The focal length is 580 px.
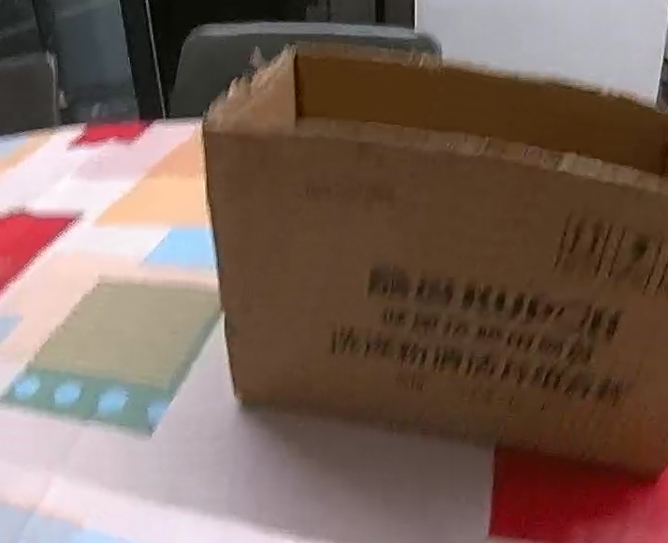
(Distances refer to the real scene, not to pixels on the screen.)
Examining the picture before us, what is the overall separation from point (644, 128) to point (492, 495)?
225mm

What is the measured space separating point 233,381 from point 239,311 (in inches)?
1.93

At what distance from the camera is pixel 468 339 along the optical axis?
23.3 centimetres

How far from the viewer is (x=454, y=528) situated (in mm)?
230

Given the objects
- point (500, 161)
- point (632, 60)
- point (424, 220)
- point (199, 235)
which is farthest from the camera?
point (632, 60)

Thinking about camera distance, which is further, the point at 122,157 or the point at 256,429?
the point at 122,157

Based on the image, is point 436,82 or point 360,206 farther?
point 436,82

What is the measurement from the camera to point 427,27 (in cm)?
127.5

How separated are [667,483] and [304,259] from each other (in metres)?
0.215

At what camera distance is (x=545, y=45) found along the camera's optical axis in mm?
1231

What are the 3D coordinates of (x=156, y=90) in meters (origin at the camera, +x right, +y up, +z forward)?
(-0.497, 0.561, 1.607)

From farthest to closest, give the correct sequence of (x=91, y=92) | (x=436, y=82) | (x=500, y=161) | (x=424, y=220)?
(x=91, y=92)
(x=436, y=82)
(x=424, y=220)
(x=500, y=161)

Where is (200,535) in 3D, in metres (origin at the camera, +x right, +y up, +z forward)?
(-0.057, -0.111, 0.223)

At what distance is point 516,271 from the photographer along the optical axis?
210 millimetres

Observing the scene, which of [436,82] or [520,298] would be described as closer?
[520,298]

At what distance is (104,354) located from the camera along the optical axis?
0.325 m

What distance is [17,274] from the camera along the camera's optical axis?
1.350 ft

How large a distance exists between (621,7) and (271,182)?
1301 millimetres

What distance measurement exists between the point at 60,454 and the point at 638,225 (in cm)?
28.0

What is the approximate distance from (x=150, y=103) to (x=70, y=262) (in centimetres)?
135.1

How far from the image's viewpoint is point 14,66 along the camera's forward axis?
780mm

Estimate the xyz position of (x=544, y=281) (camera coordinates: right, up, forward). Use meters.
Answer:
(0.079, 0.000, 0.210)

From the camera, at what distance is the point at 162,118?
1.645 meters
